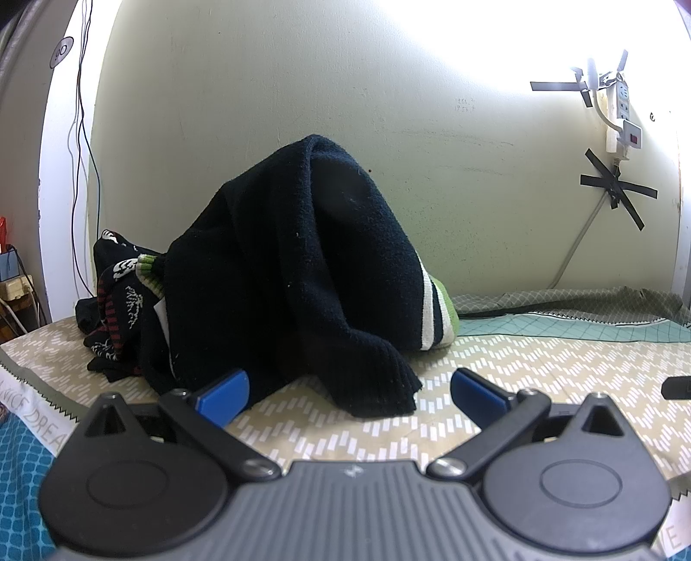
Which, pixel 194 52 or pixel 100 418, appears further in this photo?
pixel 194 52

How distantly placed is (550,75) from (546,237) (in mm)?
255

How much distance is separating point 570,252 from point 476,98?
0.253 m

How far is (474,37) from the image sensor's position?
33.3 centimetres

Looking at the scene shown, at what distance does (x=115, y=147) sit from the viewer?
17.14 inches

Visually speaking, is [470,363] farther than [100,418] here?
Yes

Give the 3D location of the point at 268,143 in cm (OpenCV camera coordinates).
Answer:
(-11.3, -21.2, 40.7)

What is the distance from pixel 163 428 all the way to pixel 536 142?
49.1cm

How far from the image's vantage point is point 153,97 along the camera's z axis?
1.340 feet

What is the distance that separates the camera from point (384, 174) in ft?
1.303

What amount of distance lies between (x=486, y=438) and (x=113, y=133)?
68.8 centimetres

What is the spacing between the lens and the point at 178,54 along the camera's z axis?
38.6cm

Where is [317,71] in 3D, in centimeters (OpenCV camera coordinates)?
(-4.6, -31.7, 37.7)

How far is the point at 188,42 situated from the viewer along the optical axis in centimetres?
37.9

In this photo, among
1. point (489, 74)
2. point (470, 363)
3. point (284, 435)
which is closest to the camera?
point (284, 435)

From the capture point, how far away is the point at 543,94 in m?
0.339

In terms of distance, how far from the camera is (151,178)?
0.438 metres
